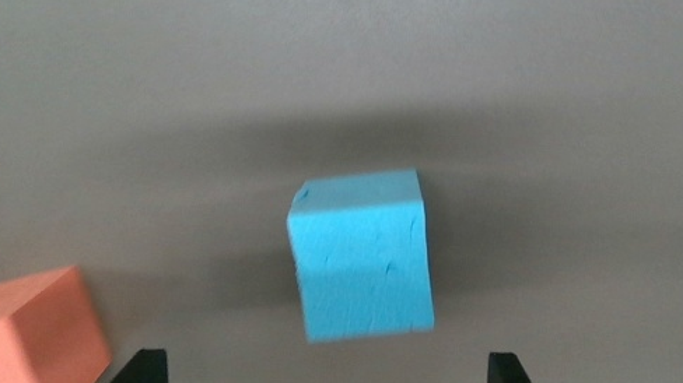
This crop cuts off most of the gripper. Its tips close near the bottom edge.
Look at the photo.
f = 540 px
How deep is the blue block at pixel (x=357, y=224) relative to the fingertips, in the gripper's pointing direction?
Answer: 6.7 cm.
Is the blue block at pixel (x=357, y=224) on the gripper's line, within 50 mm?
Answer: Yes.
